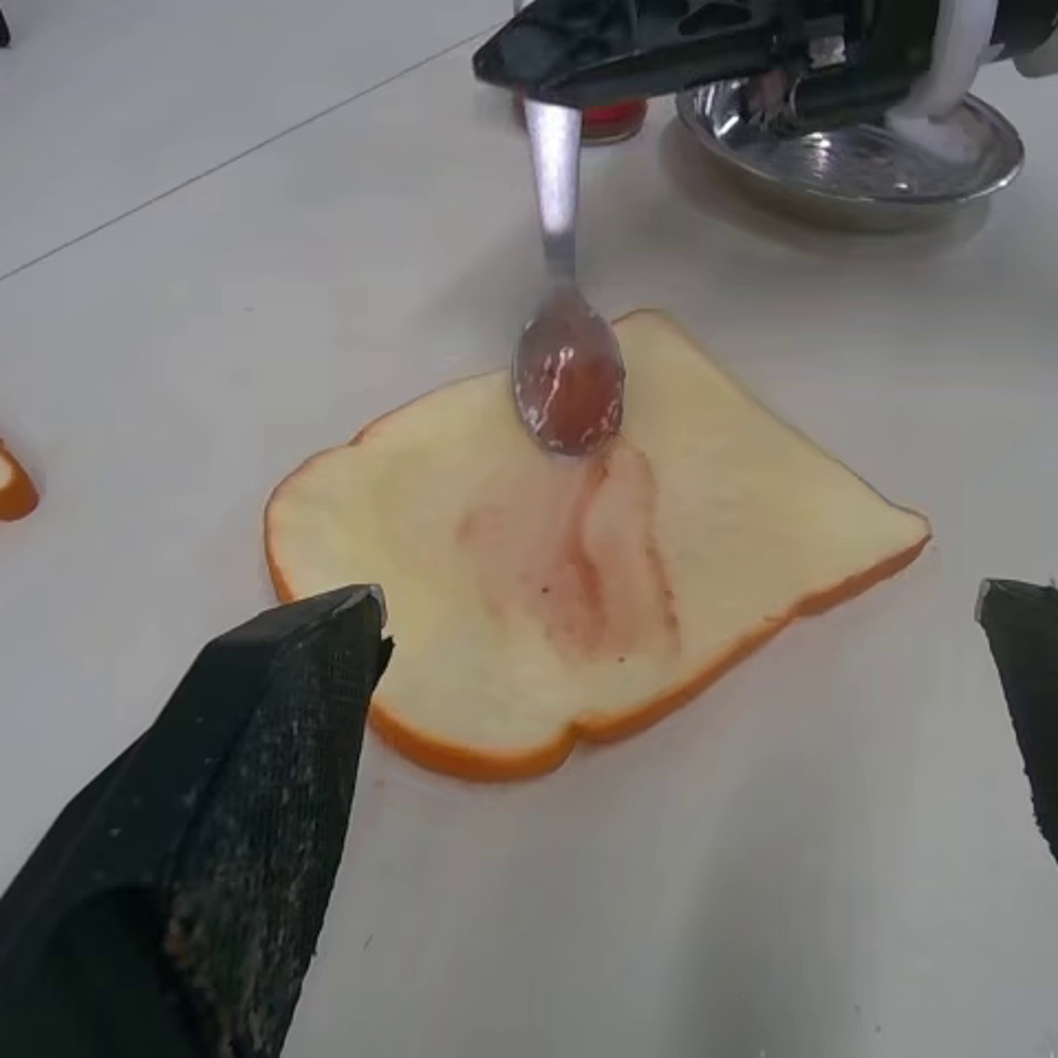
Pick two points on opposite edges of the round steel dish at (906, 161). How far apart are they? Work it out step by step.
True size ≈ 12.0 cm
Edge pixels: (707, 150), (1020, 168)
Size in the image = √((1020 − 707)² + (168 − 150)²) = 314 px
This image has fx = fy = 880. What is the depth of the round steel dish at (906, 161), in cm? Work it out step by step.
Distance from the camera = focal length × true size ÷ size in the image = 880 × 12.0 ÷ 314 = 33.6 cm
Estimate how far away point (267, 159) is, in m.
0.328
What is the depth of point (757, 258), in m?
0.308
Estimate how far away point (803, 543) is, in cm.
20.7
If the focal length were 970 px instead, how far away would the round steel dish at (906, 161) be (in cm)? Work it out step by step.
Distance from the camera = focal length × true size ÷ size in the image = 970 × 12.0 ÷ 314 = 37.1 cm
